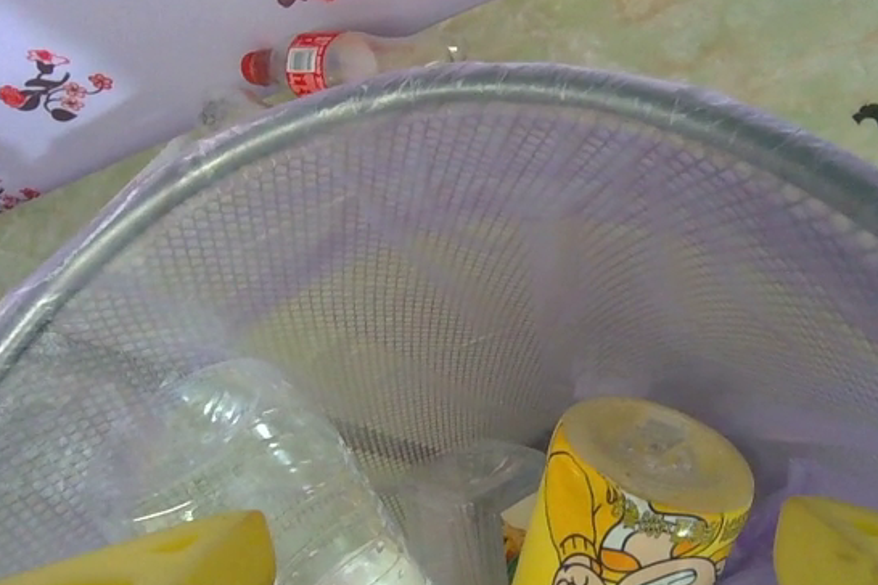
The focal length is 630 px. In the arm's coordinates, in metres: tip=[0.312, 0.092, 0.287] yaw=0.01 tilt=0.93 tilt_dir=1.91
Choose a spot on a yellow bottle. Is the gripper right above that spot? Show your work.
Yellow bottle: at (644, 500)
Where the gripper would land: (672, 550)
Error right in the image ≈ -0.006 m
Error up in the image ≈ 0.014 m
Image right, in the arm's axes = (cos(yaw), sin(yaw)) = (cos(0.01), sin(0.01)) = (1.000, 0.010)
Image up, in the arm's axes = (-sin(yaw), cos(yaw)) = (-0.010, 1.000)
Move = error right × image right + error up × image up = -0.006 × (1.000, 0.010) + 0.014 × (-0.010, 1.000) = (-0.006, 0.014) m
Target = tip + move = (0.312, 0.092) + (-0.006, 0.014) = (0.306, 0.106) m
Length of the move = √((-0.006)² + 0.014²) = 0.015 m
Lined up (within 0.02 m)? 0.015 < 0.02, so yes
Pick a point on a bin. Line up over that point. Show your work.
Bin: at (468, 248)
Where the gripper would land: (672, 550)
Error right in the image ≈ -0.039 m
Error up in the image ≈ 0.084 m
Image right, in the arm's axes = (cos(yaw), sin(yaw)) = (cos(0.01), sin(0.01)) = (1.000, 0.010)
Image up, in the arm's axes = (-sin(yaw), cos(yaw)) = (-0.010, 1.000)
Move = error right × image right + error up × image up = -0.039 × (1.000, 0.010) + 0.084 × (-0.010, 1.000) = (-0.040, 0.084) m
Target = tip + move = (0.312, 0.092) + (-0.040, 0.084) = (0.272, 0.176) m
Length of the move = √((-0.040)² + 0.084²) = 0.093 m
Already lined up (within 0.02 m)? 0.093 ≥ 0.02, so no
